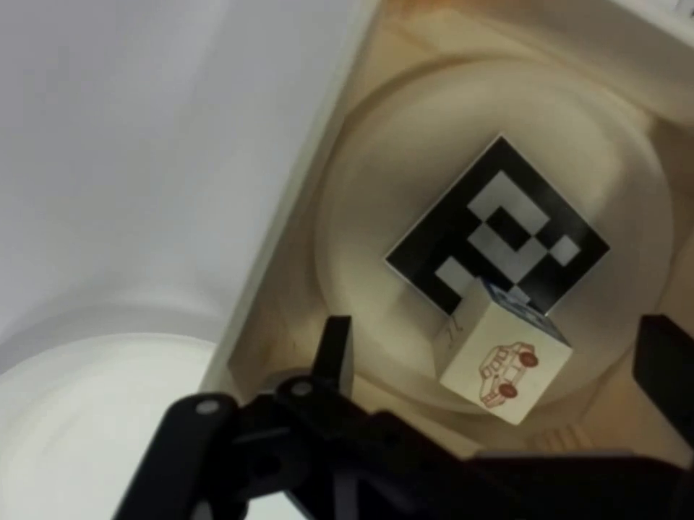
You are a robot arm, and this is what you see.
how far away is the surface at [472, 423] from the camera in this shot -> Approximately 7.6 in.
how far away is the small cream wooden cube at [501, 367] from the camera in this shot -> Approximately 6.1 in.
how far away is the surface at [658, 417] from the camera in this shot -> Approximately 6.5 in.
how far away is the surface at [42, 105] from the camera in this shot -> Approximately 6.6 in.
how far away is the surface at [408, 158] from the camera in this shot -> Approximately 6.5 in.
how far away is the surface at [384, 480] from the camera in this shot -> Approximately 3.2 in.
